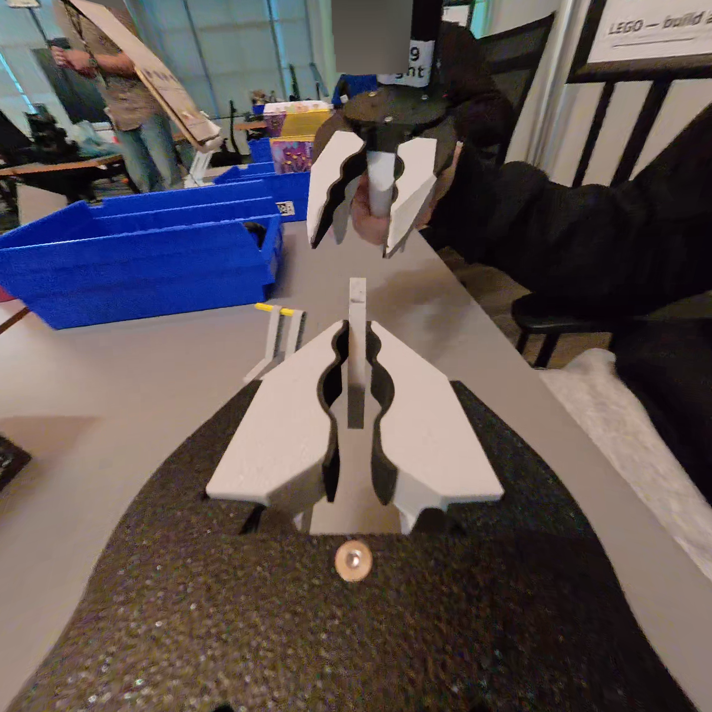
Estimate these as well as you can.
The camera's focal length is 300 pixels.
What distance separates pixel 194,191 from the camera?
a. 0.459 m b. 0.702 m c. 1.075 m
a.
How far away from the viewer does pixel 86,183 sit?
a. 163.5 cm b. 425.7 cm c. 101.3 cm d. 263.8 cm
d.
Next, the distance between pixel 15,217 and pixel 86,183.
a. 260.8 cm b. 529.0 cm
a.
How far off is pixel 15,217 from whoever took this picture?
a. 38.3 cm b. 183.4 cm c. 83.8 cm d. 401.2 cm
d.
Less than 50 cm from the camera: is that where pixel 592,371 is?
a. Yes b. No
a.
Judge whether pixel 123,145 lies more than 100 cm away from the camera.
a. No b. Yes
b.
